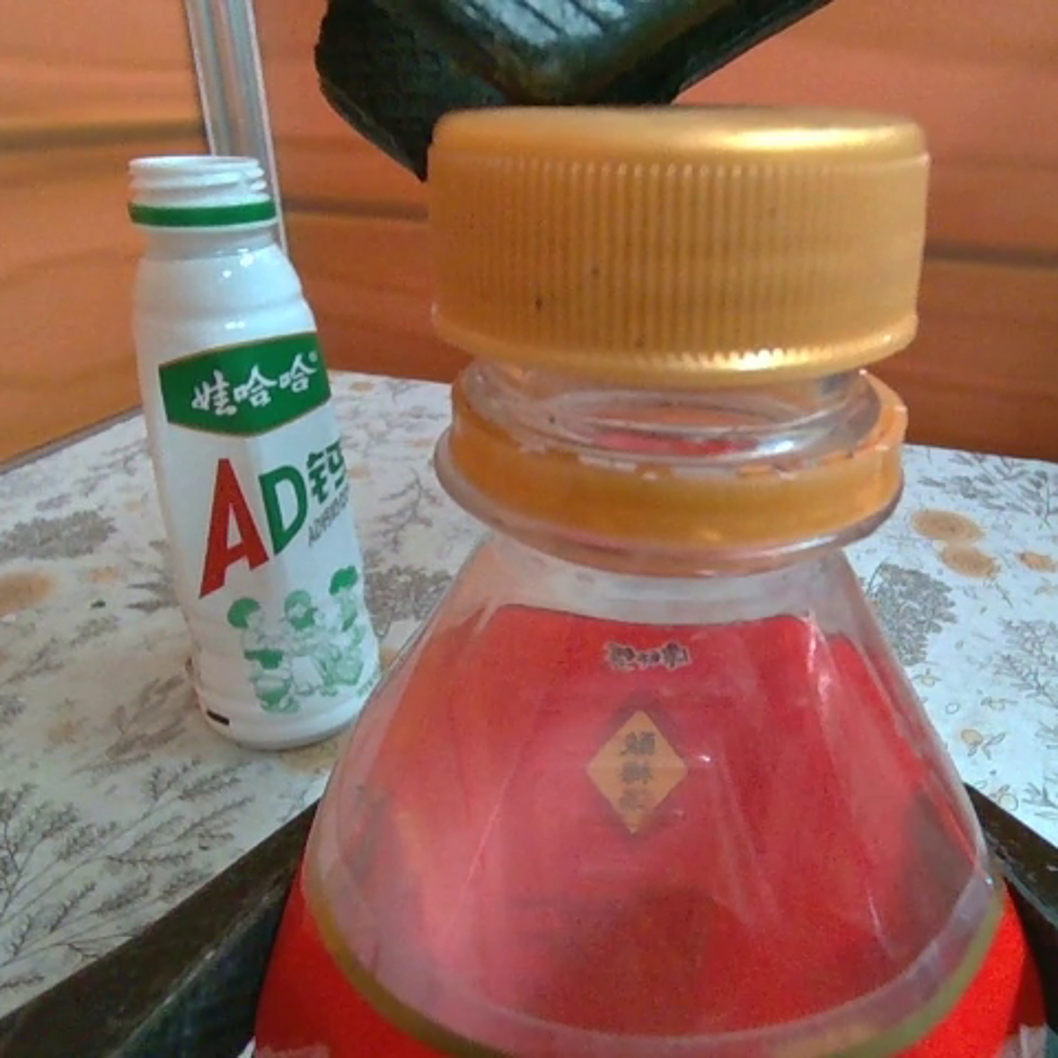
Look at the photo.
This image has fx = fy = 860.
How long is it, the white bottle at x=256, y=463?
7.8 inches.
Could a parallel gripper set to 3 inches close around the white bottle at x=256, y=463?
Yes.
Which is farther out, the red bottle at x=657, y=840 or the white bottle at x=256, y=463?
The white bottle.
